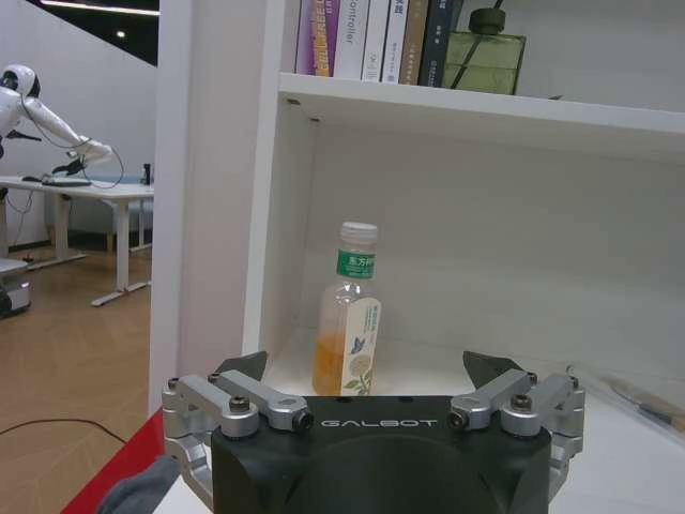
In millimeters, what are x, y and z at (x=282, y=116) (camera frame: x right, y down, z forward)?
(-64, -152, 438)

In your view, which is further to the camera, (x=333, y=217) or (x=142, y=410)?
(x=142, y=410)

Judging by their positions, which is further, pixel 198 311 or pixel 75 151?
pixel 75 151

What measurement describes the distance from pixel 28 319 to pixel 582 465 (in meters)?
2.876

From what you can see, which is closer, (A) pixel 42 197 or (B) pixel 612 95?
(B) pixel 612 95

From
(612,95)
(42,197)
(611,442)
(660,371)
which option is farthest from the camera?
(42,197)

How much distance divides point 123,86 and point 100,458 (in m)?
4.480

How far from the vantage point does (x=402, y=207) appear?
0.654 m

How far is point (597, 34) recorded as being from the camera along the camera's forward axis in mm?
586

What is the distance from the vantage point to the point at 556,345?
670 mm

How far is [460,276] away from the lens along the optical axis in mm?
665

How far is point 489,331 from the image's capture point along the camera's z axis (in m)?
0.677

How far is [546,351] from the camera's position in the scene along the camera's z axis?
674mm

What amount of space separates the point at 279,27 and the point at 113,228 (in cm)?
428.4

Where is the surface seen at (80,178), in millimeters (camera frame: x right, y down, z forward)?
(-1892, -604, 3017)

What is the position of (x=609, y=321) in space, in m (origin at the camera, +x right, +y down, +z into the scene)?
(0.418, 0.094, 0.654)

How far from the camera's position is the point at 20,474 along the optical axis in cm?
129.6

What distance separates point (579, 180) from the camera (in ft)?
2.032

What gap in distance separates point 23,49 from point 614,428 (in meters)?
4.791

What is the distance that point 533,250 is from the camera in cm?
64.6

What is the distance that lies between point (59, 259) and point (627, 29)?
4162 millimetres

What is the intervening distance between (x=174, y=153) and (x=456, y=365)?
553 millimetres

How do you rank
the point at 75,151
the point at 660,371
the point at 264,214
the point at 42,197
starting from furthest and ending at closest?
the point at 42,197, the point at 75,151, the point at 660,371, the point at 264,214
